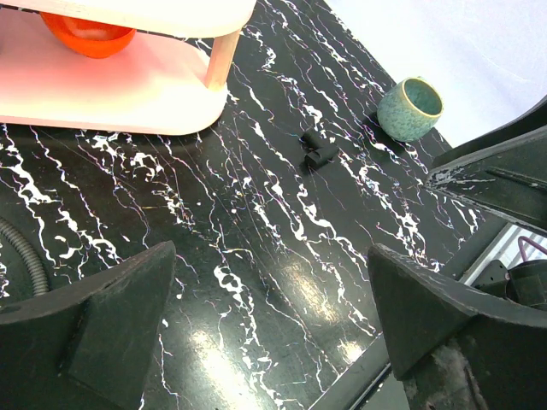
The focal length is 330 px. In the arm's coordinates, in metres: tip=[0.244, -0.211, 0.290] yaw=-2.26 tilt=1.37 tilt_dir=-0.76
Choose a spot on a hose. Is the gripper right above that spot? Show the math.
Hose: at (32, 262)
Going straight down, the gripper lands at: (191, 333)
Gap right in the image ≈ -0.176 m
Gap up in the image ≈ 0.060 m
Image right, in the arm's axes = (cos(yaw), sin(yaw)) = (cos(-2.26), sin(-2.26)) = (-0.636, -0.772)
Image up, in the arm's axes = (-sin(yaw), cos(yaw)) = (0.772, -0.636)
Move = gap right × image right + gap up × image up = -0.176 × (-0.636, -0.772) + 0.060 × (0.772, -0.636) = (0.158, 0.098) m
New position = tip + move = (0.244, -0.211) + (0.158, 0.098) = (0.402, -0.113) m
Distance to move = √(0.158² + 0.098²) = 0.186 m
Lined up (within 0.02 m)? 0.186 ≥ 0.02, so no
